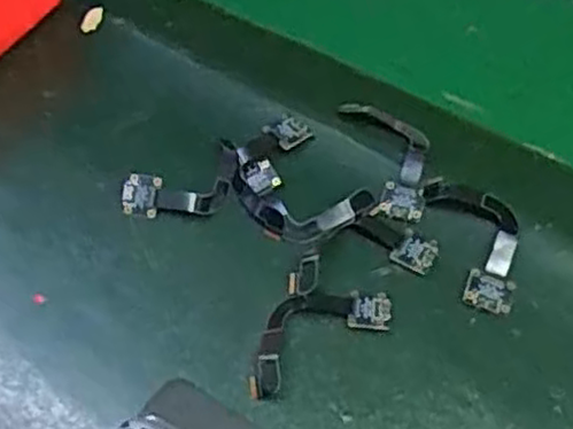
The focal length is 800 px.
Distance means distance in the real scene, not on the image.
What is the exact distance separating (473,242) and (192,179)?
0.143 metres

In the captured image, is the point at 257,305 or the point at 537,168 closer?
the point at 257,305

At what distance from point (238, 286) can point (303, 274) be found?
0.104ft

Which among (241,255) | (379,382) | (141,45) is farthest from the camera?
(141,45)

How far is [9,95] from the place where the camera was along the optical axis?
45.8cm

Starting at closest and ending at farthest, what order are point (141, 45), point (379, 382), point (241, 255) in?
point (379, 382) < point (241, 255) < point (141, 45)

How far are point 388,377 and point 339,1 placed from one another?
348mm

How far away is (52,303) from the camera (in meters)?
0.377

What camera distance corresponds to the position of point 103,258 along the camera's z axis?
39.0 cm

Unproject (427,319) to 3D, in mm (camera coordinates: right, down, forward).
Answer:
(64, 47, 362)

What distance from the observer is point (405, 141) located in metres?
0.410

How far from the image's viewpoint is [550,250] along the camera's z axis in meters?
0.377

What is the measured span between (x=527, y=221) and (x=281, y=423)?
151mm

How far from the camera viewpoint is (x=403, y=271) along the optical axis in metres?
0.377

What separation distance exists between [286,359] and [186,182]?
0.353ft

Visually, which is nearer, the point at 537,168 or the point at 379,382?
the point at 379,382

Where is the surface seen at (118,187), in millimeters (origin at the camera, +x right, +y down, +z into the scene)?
(-86, -14, 407)

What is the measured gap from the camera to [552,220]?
0.387 meters

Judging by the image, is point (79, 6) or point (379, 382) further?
point (79, 6)

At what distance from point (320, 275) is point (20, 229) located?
157 mm

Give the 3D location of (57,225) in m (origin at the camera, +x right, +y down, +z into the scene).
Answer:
(-0.117, 0.006, 0.403)

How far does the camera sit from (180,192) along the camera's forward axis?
15.75 inches

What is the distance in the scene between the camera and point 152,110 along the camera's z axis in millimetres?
446
